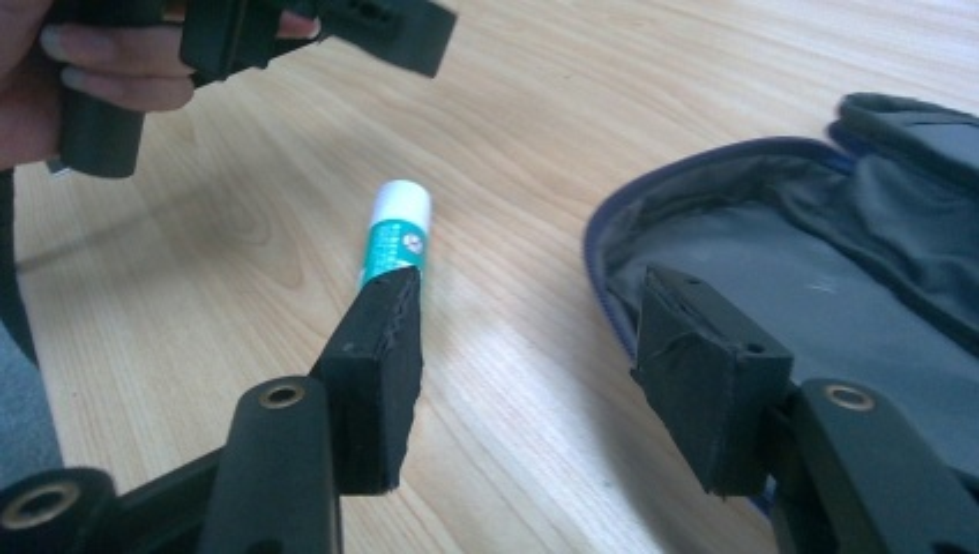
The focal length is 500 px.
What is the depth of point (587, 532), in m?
0.146
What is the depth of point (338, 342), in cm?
7.4
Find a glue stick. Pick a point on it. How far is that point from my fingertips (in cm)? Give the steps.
Where the fingertips would meet: pixel (528, 305), depth ≈ 11.2 cm
Glue stick: pixel (402, 204), depth ≈ 20.9 cm
Forward = object depth - fingertip depth = 20.9 - 11.2 = 9.7 cm
Right of the fingertips ≈ -4.5 cm
Down from the fingertips ≈ -3.7 cm
Total distance = sqrt(forward^2 + right^2 + down^2) = sqrt(9.7^2 + (-4.5)^2 + (-3.7)^2) = 11.3 cm
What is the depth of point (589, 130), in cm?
27.8
